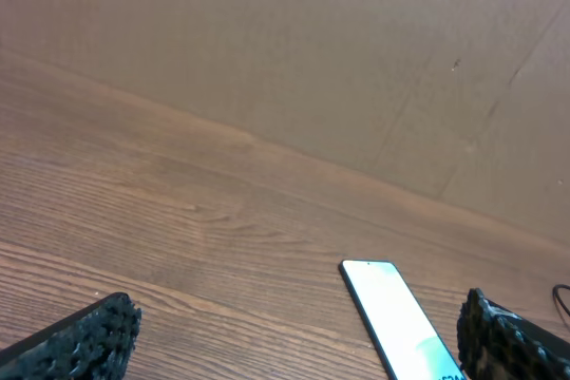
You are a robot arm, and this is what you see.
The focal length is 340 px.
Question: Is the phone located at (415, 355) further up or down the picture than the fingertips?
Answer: down

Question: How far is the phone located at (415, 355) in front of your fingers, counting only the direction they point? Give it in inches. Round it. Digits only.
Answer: 6

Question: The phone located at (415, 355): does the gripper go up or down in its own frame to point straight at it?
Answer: down

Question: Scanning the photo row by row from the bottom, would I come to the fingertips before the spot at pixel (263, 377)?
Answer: no

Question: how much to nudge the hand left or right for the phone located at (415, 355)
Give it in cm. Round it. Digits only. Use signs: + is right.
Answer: 10

